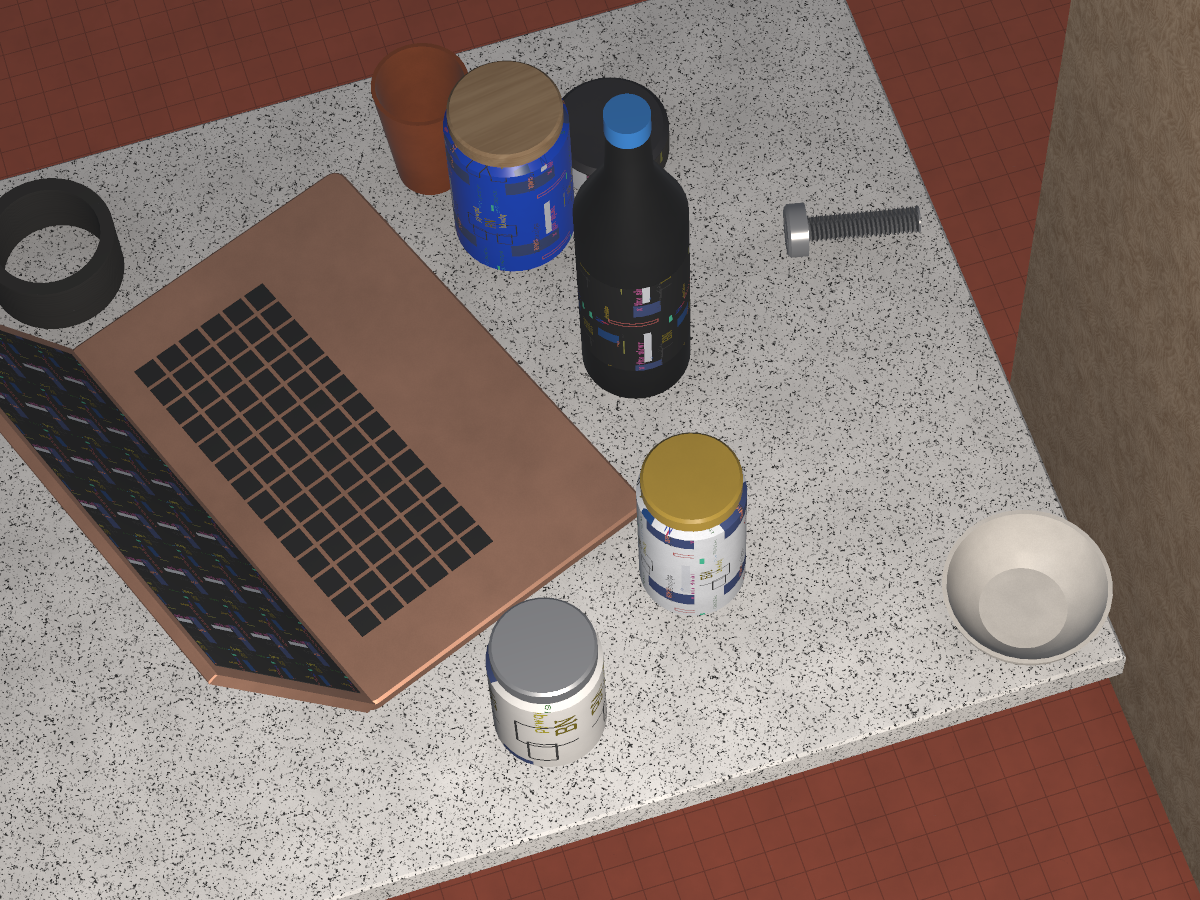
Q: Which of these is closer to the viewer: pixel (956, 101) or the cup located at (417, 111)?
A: the cup located at (417, 111)
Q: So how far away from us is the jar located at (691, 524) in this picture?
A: It's roughly 2.19 m from the lens.
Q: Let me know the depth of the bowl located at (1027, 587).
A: Around 2.31 m.
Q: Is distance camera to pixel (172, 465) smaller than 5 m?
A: Yes
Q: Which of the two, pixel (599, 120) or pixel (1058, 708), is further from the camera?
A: Looks like pixel (1058, 708).
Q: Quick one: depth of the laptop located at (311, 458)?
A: 2.36 m from the camera.
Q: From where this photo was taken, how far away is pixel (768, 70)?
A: It's 2.51 m away.
